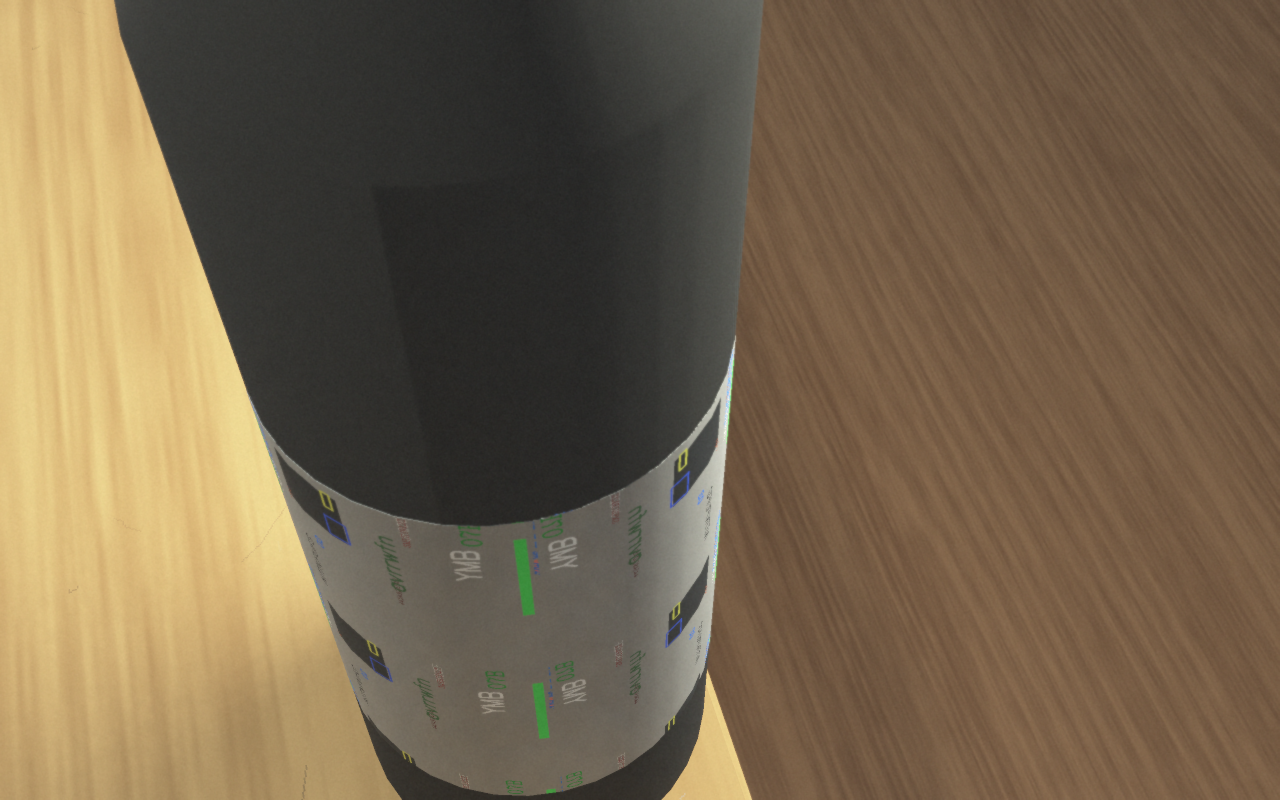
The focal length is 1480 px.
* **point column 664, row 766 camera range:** 35.7 cm
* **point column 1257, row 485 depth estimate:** 139.6 cm
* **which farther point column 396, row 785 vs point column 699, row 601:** point column 396, row 785
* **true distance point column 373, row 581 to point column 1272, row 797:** 114.6 cm
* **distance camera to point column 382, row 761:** 36.4 cm
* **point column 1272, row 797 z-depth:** 121.5 cm
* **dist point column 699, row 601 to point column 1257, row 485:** 122.7 cm
